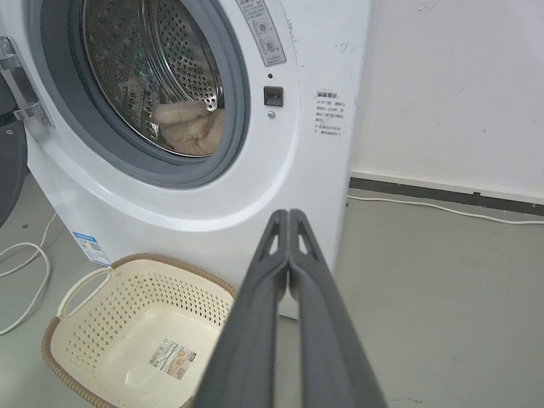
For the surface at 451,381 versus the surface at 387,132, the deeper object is the surface at 387,132.
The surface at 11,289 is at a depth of 0.70 m.
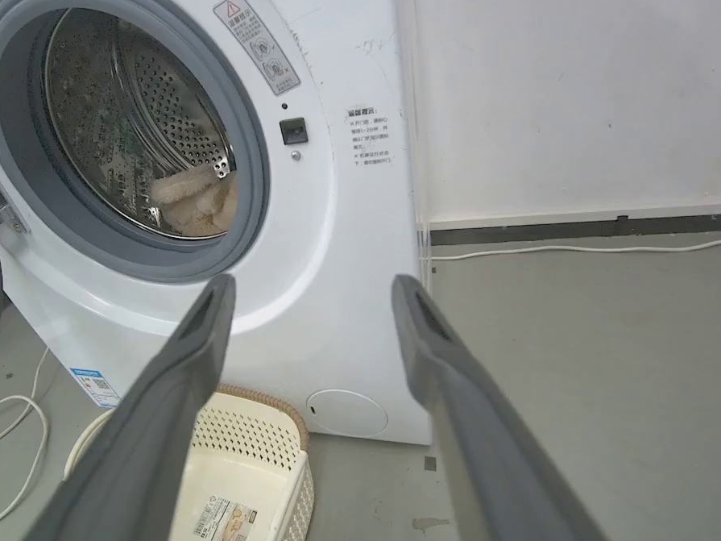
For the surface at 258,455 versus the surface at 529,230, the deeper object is the surface at 529,230.
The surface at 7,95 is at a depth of 0.37 m.
